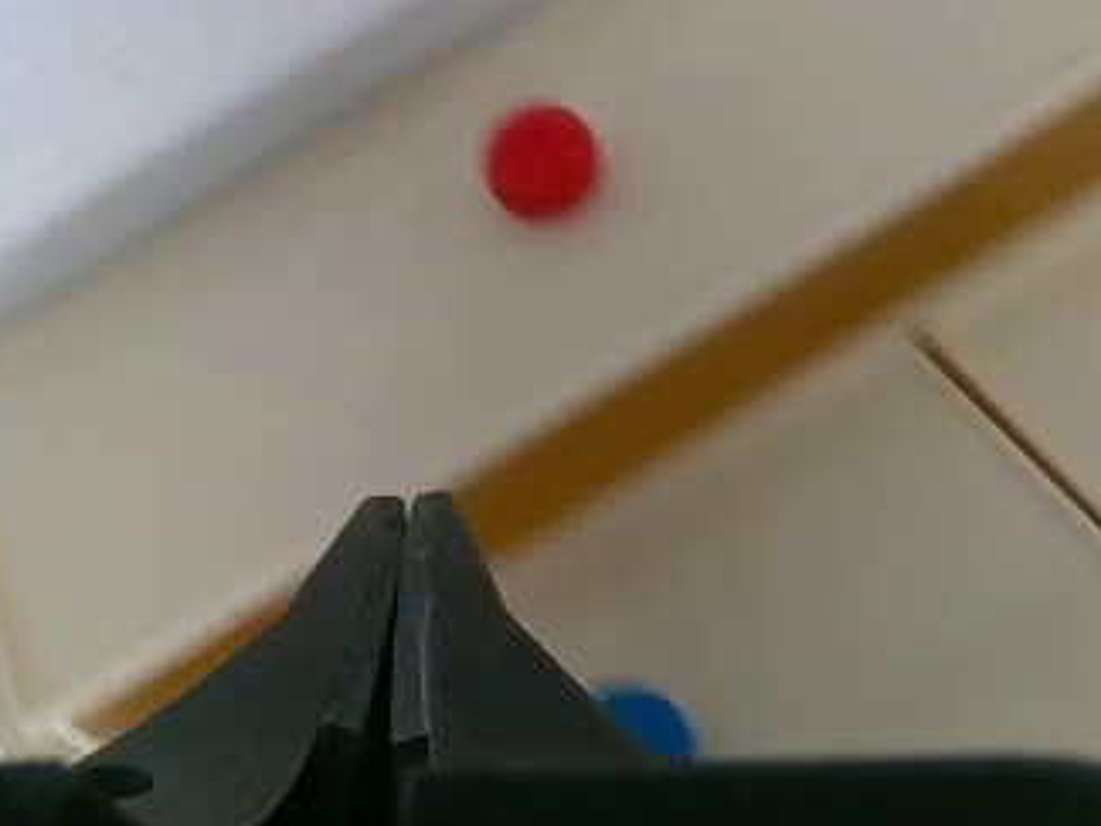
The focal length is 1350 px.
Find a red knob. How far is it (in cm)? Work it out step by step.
Pixel: (538, 161)
Edges: (543, 103), (543, 219)
Size in pixels = 219 − 103 = 116 px
Real size ≈ 1.8 cm
Distance = focal length × real size / size in pixels = 1350 × 1.8 / 116 = 20.9 cm
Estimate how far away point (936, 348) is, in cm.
21.4
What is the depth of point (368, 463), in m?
0.198
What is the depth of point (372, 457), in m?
0.199
